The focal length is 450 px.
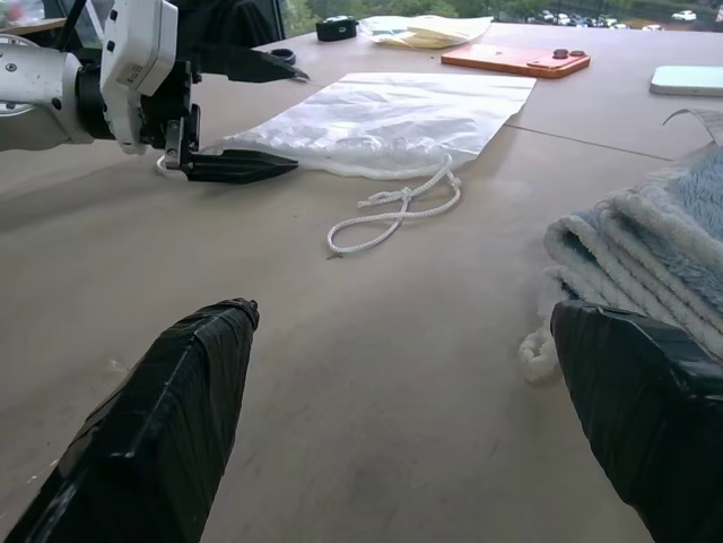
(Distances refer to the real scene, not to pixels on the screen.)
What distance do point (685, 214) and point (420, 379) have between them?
10.2 centimetres

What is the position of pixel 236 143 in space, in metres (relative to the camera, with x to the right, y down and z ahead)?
(-0.086, -0.094, 0.322)

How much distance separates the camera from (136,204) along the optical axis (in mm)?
292

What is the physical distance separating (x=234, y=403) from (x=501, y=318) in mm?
125

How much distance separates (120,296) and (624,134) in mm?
339

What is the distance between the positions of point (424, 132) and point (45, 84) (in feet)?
0.755

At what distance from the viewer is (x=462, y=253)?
0.216 m

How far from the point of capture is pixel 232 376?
8.4 cm

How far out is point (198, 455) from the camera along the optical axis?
68 mm

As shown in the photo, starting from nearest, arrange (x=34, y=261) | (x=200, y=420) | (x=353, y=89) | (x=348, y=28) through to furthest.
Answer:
(x=200, y=420), (x=34, y=261), (x=353, y=89), (x=348, y=28)

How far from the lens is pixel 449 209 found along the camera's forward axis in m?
0.252

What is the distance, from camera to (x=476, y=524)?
118 millimetres

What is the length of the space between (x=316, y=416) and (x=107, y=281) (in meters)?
0.144

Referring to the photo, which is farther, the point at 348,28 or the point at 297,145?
the point at 348,28

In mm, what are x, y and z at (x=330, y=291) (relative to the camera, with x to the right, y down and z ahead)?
(-11, 9, 203)

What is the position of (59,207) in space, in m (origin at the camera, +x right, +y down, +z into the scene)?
(-0.201, -0.044, 0.301)

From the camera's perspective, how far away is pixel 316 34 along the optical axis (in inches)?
28.63

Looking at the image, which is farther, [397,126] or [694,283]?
[397,126]

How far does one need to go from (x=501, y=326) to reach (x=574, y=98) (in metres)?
0.299

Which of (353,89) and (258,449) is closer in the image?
(258,449)

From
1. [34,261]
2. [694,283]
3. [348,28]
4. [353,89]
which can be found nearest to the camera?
[694,283]

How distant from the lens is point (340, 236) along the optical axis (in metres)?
0.238

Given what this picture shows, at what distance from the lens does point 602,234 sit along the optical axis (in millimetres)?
163
